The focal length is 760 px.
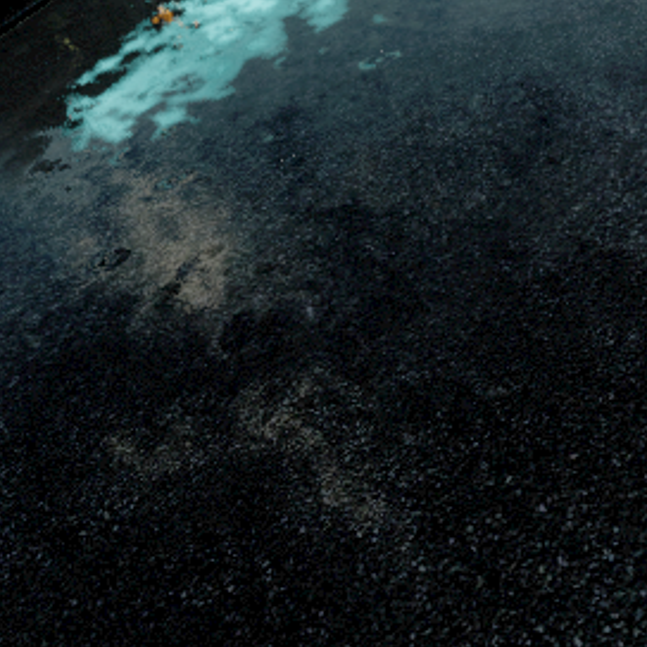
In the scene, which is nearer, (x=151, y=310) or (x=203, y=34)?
(x=151, y=310)

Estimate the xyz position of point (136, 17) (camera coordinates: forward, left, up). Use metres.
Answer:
(6.92, 1.50, 2.59)

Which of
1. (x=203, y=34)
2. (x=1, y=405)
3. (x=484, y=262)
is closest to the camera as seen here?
(x=484, y=262)

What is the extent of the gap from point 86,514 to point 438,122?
182 cm

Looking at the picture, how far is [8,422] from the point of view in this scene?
2.10m

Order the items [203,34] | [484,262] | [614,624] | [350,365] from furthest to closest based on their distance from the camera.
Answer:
[203,34] > [484,262] > [350,365] > [614,624]

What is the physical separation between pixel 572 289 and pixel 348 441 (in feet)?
2.03

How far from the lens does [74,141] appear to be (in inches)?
164

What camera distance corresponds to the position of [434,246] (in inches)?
81.2

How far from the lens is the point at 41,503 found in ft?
5.79

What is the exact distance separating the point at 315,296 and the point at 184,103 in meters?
2.40

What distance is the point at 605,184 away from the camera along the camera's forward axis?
2008 mm

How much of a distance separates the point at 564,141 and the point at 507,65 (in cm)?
88

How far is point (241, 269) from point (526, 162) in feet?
3.02

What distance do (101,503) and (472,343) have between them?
840 mm

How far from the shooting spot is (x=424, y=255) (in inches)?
80.3

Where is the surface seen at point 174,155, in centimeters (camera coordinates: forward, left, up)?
(345, 60, 72)

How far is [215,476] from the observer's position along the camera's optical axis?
63.7 inches

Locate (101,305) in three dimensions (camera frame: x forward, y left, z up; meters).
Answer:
(2.47, 0.64, 0.05)

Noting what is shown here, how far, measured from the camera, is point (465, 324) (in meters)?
1.72

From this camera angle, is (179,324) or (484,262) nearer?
(484,262)

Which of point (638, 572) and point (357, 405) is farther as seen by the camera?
point (357, 405)

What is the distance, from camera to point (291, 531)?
141 cm
